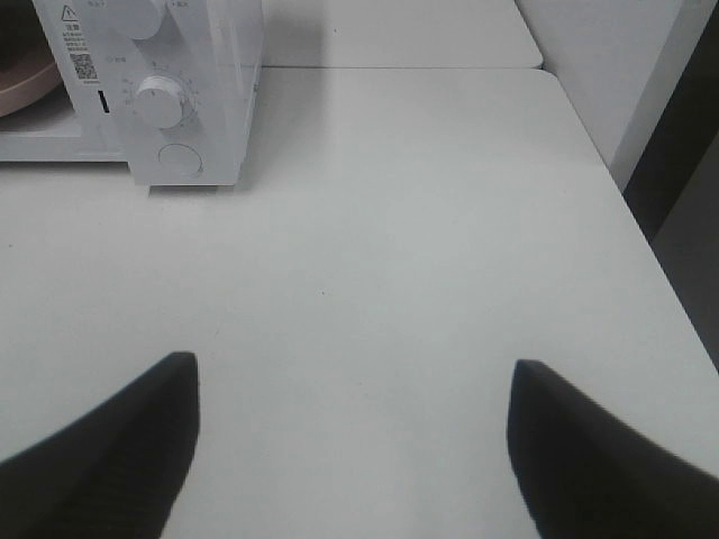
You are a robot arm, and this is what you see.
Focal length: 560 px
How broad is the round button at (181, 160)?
I'd say 35 millimetres.
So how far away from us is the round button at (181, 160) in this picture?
I'd say 487 millimetres.
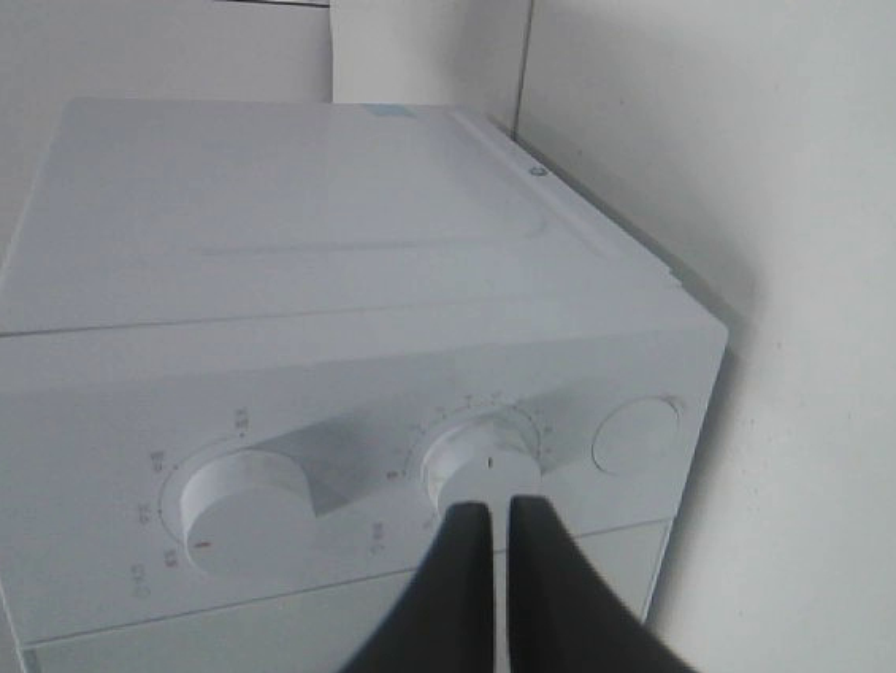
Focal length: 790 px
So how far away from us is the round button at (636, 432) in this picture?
I'd say 282 millimetres.
